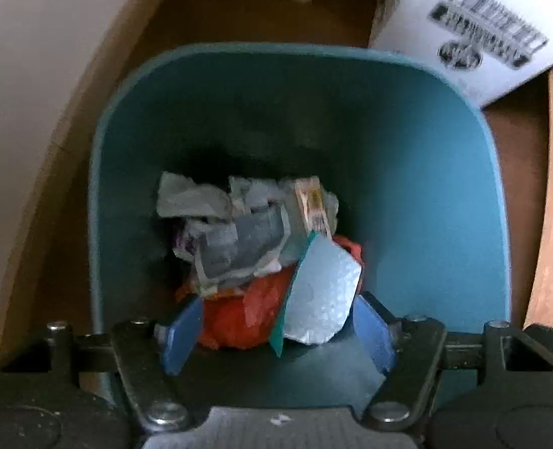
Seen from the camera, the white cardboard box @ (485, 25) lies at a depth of 34.3cm.
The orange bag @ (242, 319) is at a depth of 37.0cm.
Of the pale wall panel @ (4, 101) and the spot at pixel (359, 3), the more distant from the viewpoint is the spot at pixel (359, 3).
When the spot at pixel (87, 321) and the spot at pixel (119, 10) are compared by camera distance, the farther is the spot at pixel (87, 321).
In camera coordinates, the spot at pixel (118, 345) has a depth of 8.3cm.
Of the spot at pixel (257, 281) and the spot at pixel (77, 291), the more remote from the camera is the spot at pixel (77, 291).
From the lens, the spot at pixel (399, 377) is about 7.0cm away.
